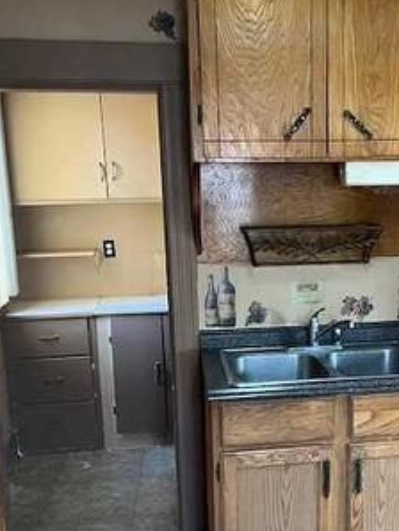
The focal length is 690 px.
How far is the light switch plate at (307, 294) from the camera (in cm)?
278.5
